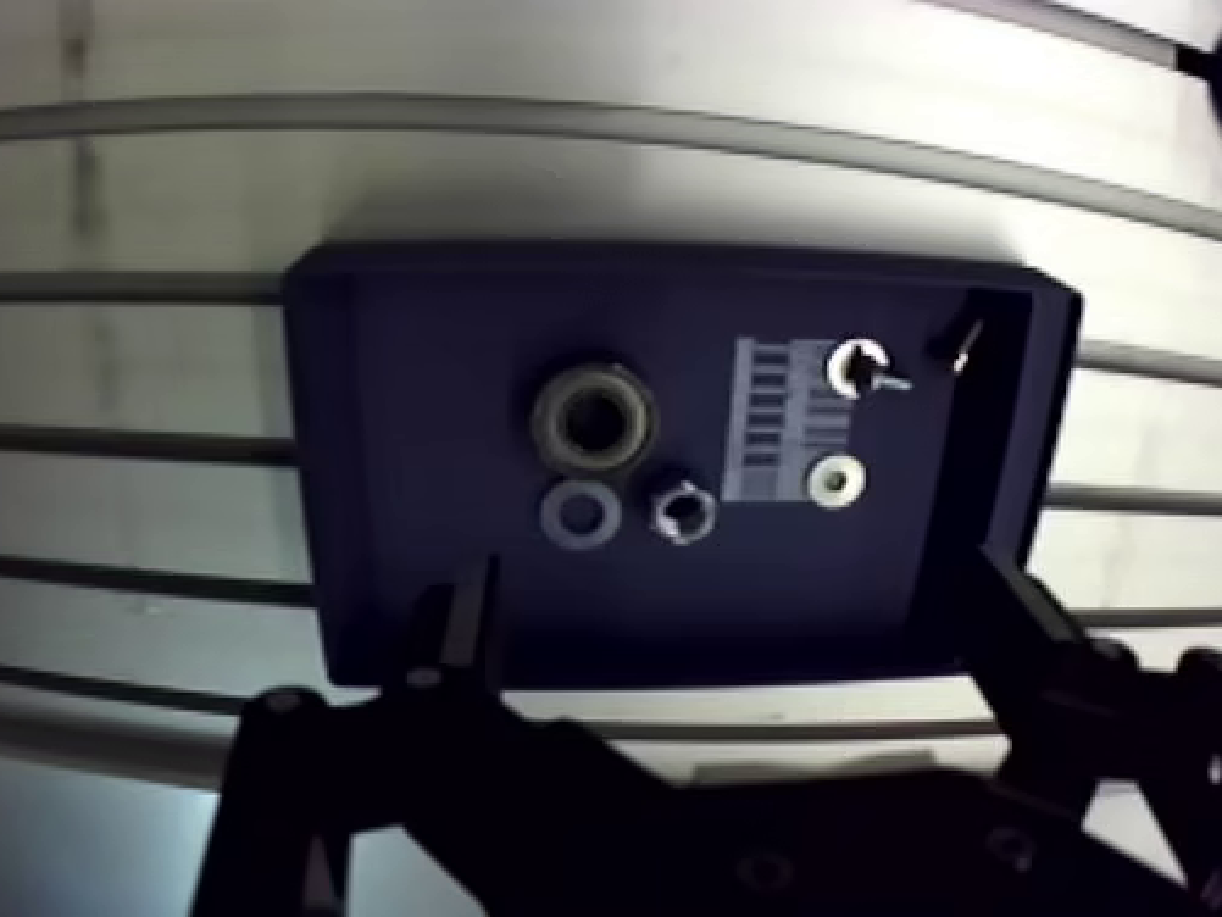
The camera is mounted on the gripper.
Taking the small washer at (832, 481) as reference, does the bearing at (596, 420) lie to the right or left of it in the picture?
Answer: Left.
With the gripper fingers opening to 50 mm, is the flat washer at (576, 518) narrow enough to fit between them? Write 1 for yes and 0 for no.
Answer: 1
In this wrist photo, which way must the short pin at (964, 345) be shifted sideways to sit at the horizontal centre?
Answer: Left.
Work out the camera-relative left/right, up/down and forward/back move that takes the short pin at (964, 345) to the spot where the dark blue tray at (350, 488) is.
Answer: Left: 173 mm, down: 41 mm and forward: 13 mm.
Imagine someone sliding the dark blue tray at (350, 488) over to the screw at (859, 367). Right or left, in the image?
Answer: Right.
